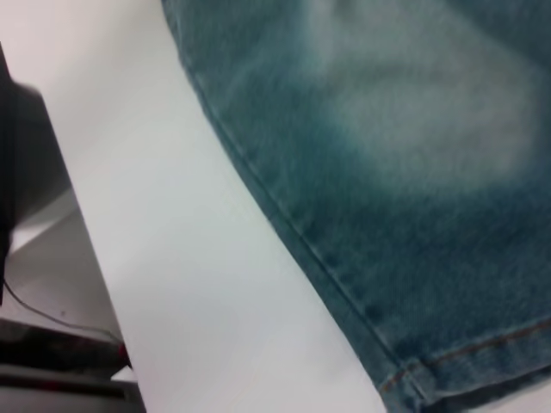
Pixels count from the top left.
I'd like to know the distance between the spot at 289,220 and the spot at 487,297. Give it in cm.
10.4
Tell me how far into the scene the spot at 347,131 sits, measured from the camera. Give it in cm.
27.5
Along the camera's optical axis, how much farther is the spot at 323,101 than the spot at 492,325 (cm)?
8.3
What's the distance between the spot at 347,131 and the spot at 323,101 (cm)?
2.8
Guess how far the spot at 289,220 is from the lens. Give it in cm.
27.4
whats closer to the camera the spot at 274,218 or the spot at 102,349
spot at 274,218
depth from camera for the spot at 487,297
Give it in cm.
21.4
How far is it from the spot at 274,218 over to the spot at 102,349 (cm)?
93.8
